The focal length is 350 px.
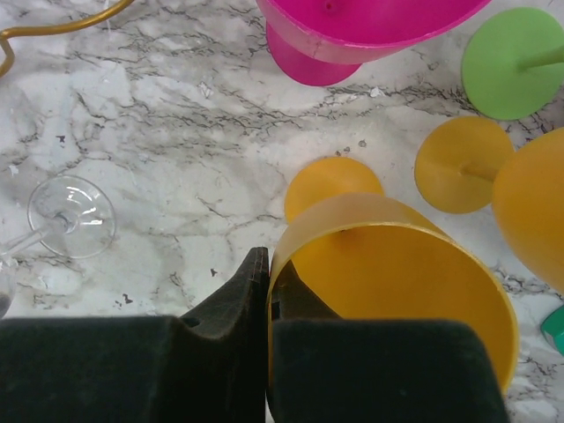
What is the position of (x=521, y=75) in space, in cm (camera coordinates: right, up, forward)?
(16.8, 9.8, 24.2)

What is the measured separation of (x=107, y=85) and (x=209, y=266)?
0.512ft

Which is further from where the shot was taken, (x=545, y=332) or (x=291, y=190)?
(x=545, y=332)

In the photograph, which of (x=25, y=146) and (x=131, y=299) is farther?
(x=131, y=299)

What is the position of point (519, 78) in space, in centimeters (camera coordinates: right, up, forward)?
(16.7, 9.6, 24.3)

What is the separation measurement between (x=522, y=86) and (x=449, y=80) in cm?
5.1

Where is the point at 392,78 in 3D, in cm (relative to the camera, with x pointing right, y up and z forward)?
(7.8, 9.7, 24.7)

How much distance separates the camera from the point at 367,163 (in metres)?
0.263

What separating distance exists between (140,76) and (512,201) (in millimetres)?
244

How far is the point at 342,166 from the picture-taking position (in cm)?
25.4

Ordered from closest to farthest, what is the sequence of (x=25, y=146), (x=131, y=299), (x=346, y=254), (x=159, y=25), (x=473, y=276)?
(x=473, y=276), (x=346, y=254), (x=159, y=25), (x=25, y=146), (x=131, y=299)

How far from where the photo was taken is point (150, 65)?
0.244 m

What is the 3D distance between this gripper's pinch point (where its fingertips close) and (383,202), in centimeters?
5.4

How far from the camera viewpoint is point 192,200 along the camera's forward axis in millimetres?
270

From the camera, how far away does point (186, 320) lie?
75mm

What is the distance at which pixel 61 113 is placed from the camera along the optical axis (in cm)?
25.2

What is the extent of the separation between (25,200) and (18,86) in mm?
85

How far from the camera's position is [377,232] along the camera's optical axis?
0.175 m

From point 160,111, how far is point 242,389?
0.766 ft

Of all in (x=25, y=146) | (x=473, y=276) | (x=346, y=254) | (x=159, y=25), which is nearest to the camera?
(x=473, y=276)

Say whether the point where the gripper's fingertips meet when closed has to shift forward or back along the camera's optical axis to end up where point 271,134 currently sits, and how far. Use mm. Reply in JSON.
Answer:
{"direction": "forward", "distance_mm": 108}

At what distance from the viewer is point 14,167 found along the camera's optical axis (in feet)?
0.860

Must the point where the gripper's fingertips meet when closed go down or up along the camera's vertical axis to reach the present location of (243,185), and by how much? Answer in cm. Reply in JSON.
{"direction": "up", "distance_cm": 4.1}

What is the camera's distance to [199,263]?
0.931 ft

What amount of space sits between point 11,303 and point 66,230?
0.088 m

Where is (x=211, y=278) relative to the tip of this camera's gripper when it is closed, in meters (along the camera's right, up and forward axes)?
(-0.055, -0.035, 0.139)
